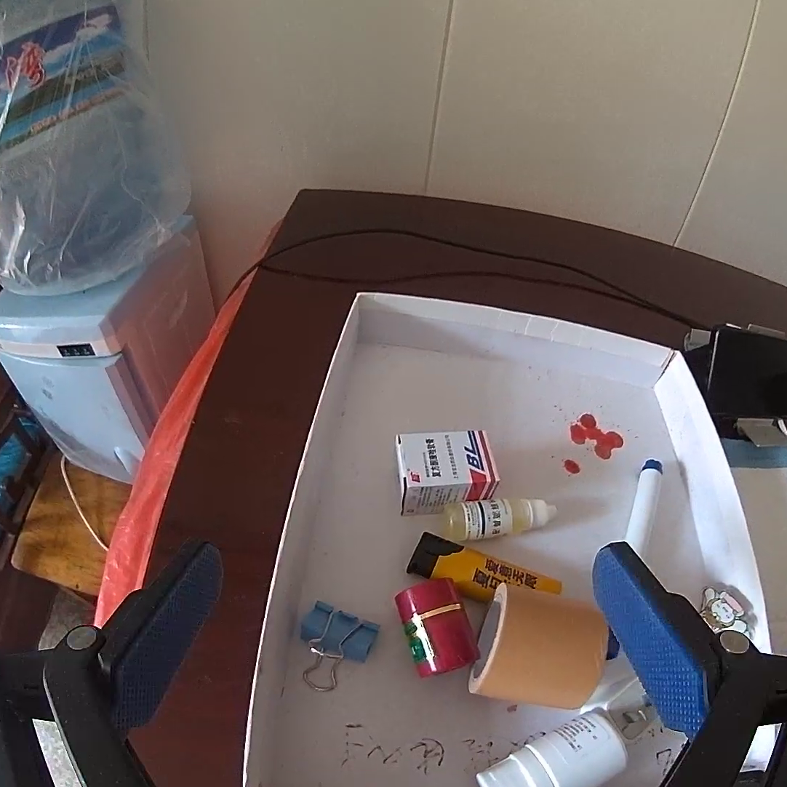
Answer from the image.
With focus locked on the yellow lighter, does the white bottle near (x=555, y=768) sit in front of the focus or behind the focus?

in front of the focus

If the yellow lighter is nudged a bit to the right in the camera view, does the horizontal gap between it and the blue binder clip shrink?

no

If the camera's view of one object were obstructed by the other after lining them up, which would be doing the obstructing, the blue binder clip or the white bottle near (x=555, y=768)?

the white bottle

